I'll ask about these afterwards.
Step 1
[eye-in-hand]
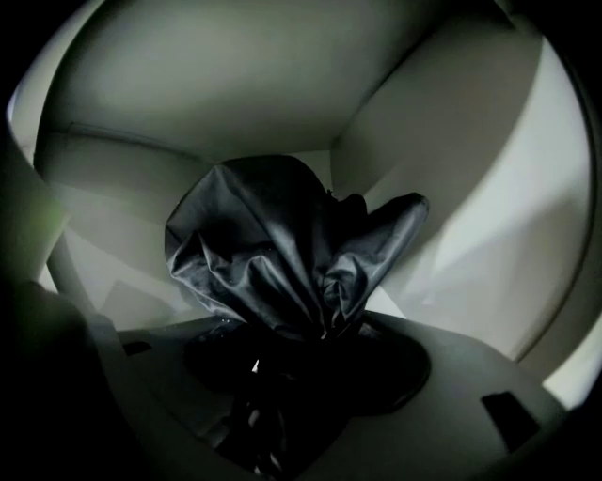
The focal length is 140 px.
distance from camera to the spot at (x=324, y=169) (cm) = 33
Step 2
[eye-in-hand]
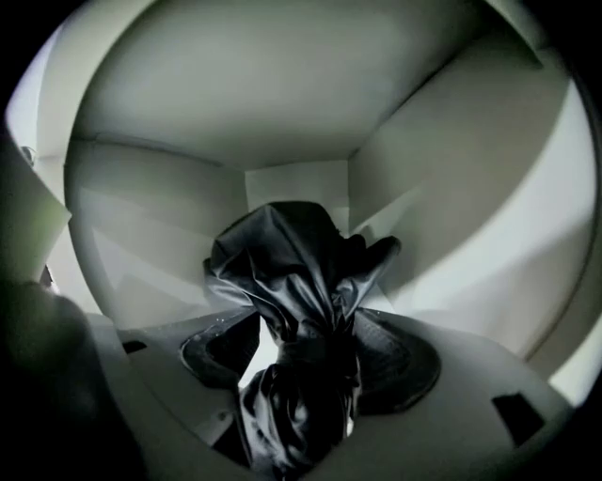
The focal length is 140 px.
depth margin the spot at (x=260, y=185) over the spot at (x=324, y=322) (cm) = 29
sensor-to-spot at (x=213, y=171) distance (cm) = 26
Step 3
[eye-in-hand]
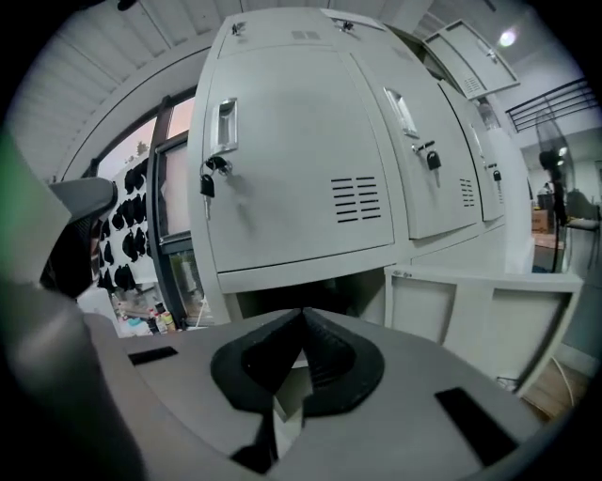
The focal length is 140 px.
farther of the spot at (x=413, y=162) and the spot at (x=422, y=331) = spot at (x=413, y=162)
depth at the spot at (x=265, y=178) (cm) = 17
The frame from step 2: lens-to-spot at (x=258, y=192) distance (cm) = 38
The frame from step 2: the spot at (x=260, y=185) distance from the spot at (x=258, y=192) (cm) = 2
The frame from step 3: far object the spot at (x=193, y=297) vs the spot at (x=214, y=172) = spot at (x=193, y=297)
